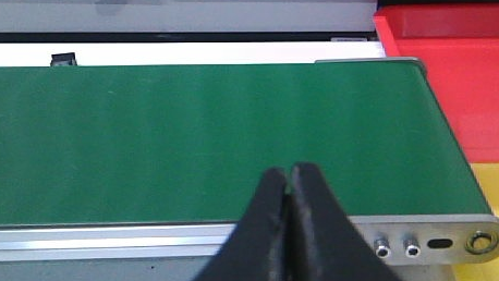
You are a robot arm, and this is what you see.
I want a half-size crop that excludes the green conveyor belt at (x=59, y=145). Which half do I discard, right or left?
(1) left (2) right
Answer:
(1)
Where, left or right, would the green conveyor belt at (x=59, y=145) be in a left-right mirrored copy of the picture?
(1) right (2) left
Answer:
(1)
